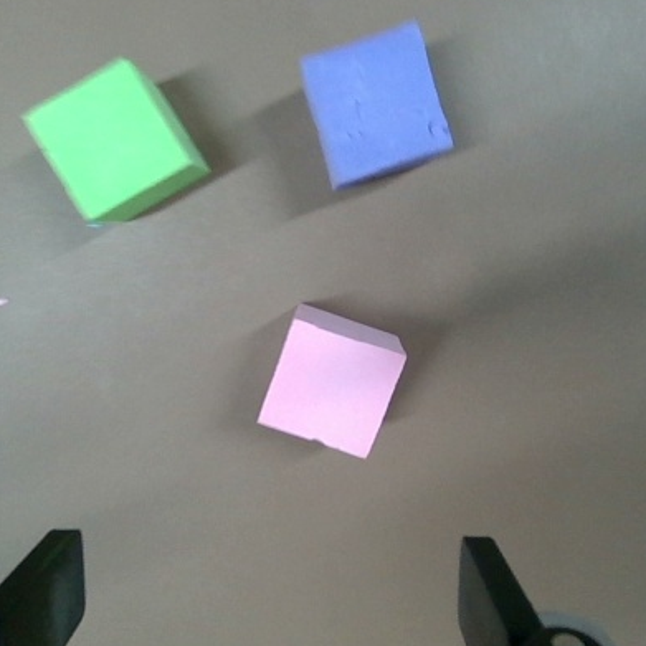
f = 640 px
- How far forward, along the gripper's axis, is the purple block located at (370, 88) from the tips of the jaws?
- 160 mm.
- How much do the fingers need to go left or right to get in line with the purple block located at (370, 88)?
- Just about 38 mm right.
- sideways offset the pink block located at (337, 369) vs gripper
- 23 mm right or so.
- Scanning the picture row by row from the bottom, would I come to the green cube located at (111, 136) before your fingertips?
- No.
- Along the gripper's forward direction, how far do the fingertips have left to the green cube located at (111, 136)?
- Close to 160 mm.
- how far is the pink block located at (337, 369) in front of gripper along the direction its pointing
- Around 171 mm to go.
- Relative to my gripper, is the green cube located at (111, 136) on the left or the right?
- Hmm, left.
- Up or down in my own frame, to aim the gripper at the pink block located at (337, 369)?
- It's up.
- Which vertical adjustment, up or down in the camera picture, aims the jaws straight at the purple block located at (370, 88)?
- Should be up.
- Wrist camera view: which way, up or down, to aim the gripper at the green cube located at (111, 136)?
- Up, toward the green cube located at (111, 136).
